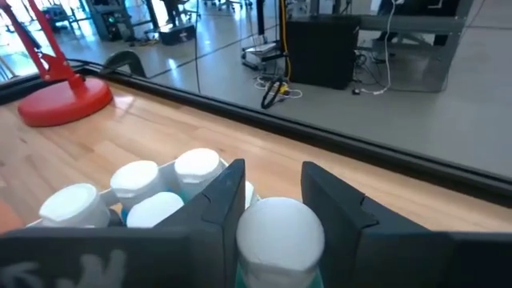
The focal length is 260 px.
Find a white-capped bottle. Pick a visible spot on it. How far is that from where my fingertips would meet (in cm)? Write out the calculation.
Where the fingertips would meet: pixel (279, 189), depth: about 10.9 cm
White-capped bottle: pixel (279, 232), depth: about 7.7 cm
Ahead = object depth - fingertip depth = 7.7 - 10.9 = -3.2 cm
Right of the fingertips: about -0.3 cm
Down from the fingertips: about 0.8 cm
Total distance = sqrt(ahead^2 + right^2 + down^2) = sqrt((-3.2)^2 + (-0.3)^2 + 0.8^2) = 3.3 cm
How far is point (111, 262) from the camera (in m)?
0.034
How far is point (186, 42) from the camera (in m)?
4.043
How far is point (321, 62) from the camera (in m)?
2.263
